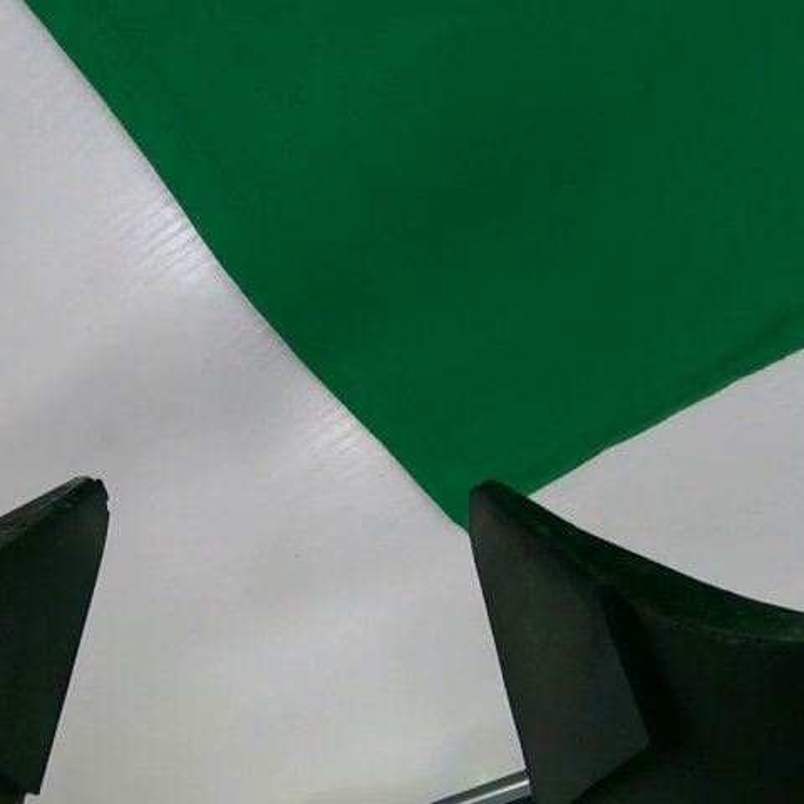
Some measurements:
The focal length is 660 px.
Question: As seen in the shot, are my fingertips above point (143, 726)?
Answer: Yep.

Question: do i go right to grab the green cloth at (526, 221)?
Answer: Yep.

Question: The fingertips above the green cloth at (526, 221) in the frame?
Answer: Nope.

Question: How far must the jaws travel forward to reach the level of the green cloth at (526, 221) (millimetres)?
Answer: Along the tool axis, the green cloth at (526, 221) sits beyond the tool tip by 104 mm.

